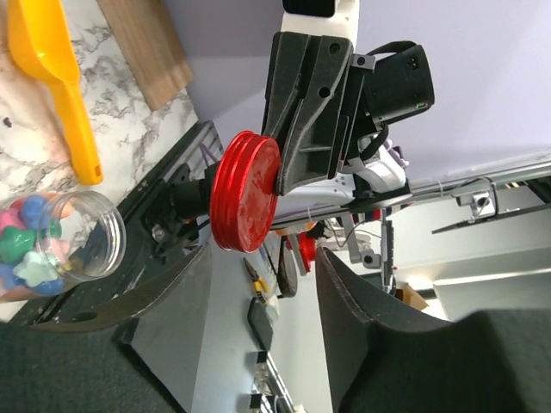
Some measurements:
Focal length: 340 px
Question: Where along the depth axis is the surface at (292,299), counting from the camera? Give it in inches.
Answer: 122.0 inches

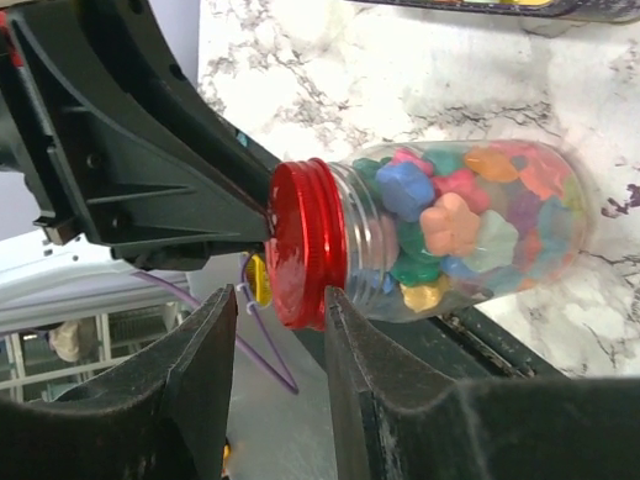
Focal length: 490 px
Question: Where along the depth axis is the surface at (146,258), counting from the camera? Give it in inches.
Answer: 17.3 inches

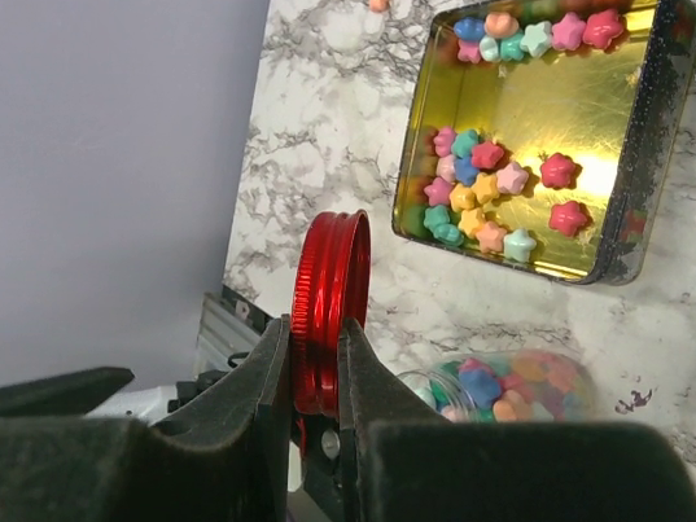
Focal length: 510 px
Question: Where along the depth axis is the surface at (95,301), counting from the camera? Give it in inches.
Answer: 27.8 inches

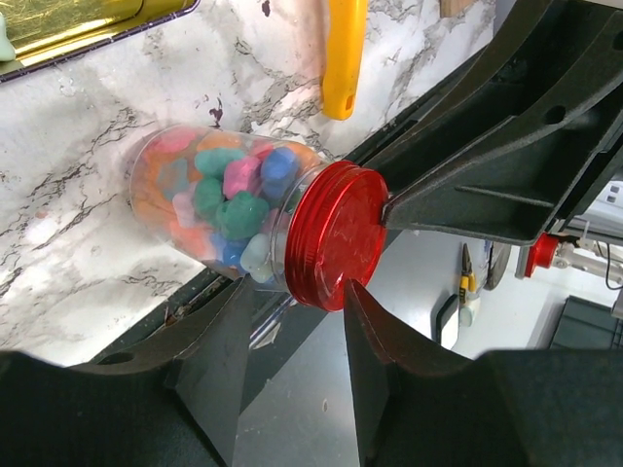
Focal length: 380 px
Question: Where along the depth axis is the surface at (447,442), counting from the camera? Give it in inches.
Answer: 1.9 inches

